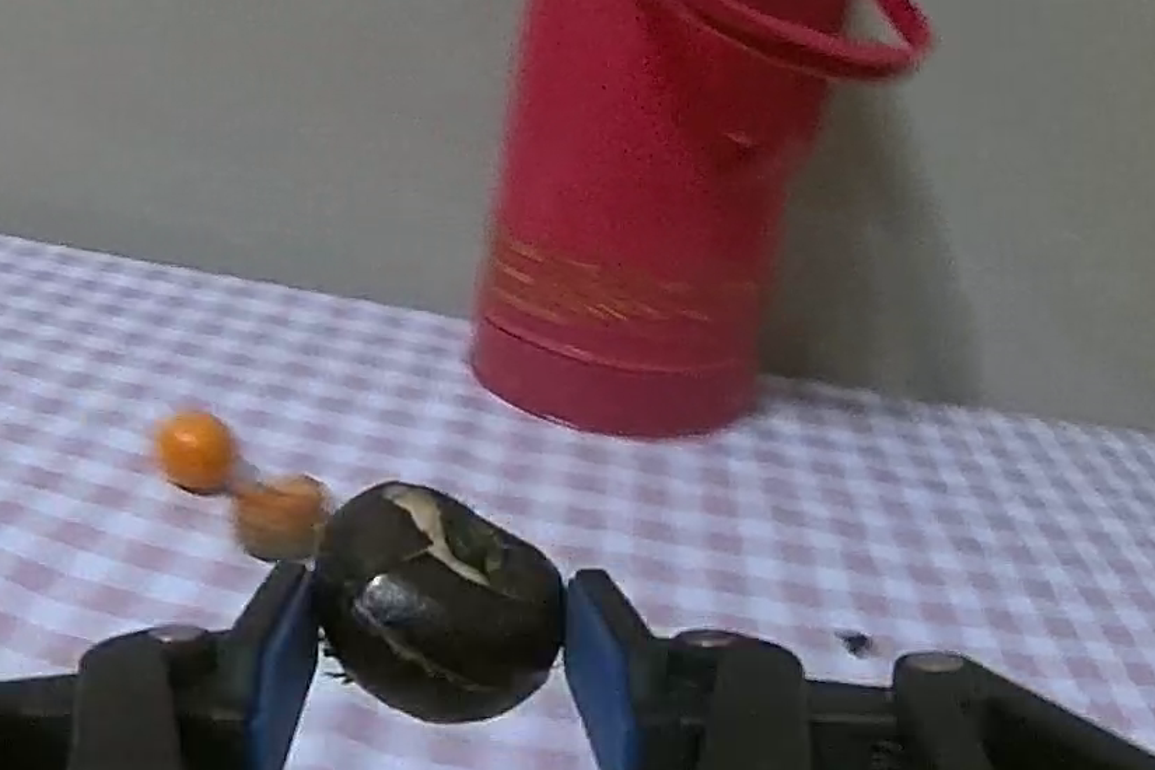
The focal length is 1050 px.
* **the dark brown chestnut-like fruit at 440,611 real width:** 3.6 centimeters
